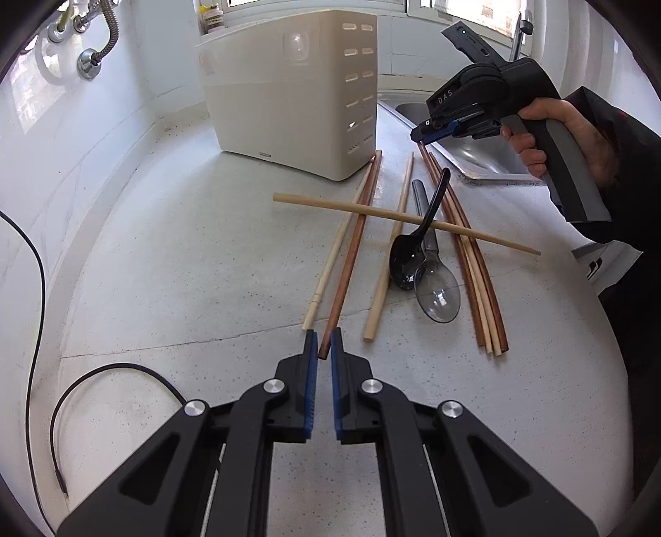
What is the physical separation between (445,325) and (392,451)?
118 millimetres

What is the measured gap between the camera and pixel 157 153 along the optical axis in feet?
1.19

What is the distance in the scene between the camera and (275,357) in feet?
0.48

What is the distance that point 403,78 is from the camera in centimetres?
48.2

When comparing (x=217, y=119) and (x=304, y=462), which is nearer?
(x=304, y=462)

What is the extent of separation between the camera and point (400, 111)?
1.442 feet

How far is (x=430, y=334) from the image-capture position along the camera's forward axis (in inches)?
5.84

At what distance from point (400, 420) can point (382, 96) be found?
1.935ft

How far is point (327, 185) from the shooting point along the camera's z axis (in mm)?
240

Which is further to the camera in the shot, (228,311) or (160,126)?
(160,126)

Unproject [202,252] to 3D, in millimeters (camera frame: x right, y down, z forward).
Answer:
(-107, -22, 200)

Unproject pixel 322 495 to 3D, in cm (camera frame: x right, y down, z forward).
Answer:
(-0.2, 11.6, 9.8)

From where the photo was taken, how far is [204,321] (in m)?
0.16

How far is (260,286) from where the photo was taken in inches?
6.95

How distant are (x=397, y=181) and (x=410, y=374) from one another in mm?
189

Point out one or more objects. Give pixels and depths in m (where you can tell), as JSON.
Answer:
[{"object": "cream utensil holder", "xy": [289, 95], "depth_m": 0.181}, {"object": "black spoon", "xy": [407, 256], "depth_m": 0.168}, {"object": "dark brown chopstick", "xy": [351, 256], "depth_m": 0.184}, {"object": "cable", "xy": [104, 367]}, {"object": "countertop", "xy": [186, 256], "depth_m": 0.199}, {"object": "clear spoon", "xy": [438, 289]}]

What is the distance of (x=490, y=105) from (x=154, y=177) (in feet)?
1.43

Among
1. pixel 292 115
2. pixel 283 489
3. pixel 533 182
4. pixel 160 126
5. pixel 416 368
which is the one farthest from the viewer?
pixel 160 126
